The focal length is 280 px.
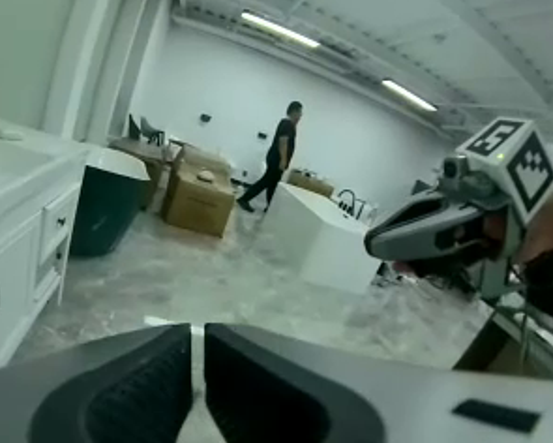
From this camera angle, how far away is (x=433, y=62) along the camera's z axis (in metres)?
3.712

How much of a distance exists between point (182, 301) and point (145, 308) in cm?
26.5

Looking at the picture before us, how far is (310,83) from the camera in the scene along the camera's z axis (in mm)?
4638

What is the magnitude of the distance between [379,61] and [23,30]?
4.319 m

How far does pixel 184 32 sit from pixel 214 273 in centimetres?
392.9

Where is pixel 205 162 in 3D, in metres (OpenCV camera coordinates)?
(-0.729, -0.616, 2.847)

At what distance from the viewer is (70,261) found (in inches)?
55.07

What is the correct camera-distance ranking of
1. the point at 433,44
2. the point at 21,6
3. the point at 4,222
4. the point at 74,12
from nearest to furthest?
1. the point at 4,222
2. the point at 21,6
3. the point at 74,12
4. the point at 433,44

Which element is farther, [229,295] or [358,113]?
[358,113]

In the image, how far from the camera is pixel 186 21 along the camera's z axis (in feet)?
11.935

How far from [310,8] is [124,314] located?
4019 mm

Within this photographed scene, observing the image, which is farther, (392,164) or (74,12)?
(392,164)

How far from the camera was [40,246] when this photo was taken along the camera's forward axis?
691mm

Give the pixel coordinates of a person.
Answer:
(278, 151)

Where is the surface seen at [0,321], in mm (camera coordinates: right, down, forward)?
(-720, 315, 530)

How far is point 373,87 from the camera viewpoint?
15.933ft

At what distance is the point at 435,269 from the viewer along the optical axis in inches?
11.03

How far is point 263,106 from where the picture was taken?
4590 mm
